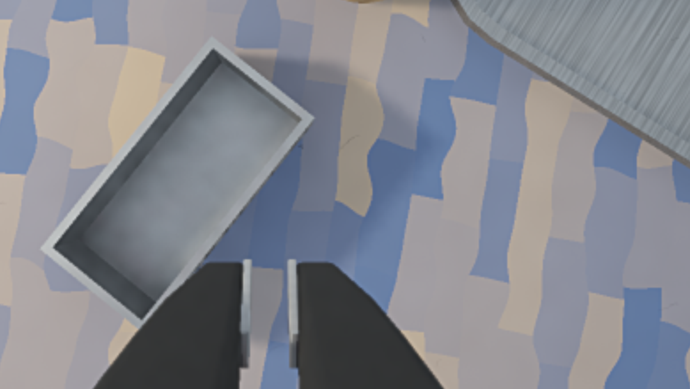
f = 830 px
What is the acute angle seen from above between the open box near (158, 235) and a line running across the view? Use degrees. 52
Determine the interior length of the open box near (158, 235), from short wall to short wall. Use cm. 9.1
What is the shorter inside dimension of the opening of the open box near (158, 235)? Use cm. 4.1
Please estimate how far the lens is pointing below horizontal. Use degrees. 86
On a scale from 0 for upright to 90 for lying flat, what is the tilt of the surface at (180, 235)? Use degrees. 90
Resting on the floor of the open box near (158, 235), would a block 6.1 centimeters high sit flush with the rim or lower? no
